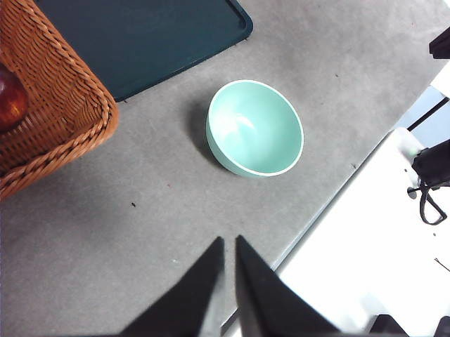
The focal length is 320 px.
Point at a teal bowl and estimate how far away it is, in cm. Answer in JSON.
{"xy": [254, 128], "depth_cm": 42.4}
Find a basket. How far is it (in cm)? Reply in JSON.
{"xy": [63, 119], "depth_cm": 32.5}
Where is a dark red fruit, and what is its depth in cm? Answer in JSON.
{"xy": [9, 98], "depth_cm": 26.4}
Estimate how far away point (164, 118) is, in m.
0.381
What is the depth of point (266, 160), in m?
0.400
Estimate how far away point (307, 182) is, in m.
0.433
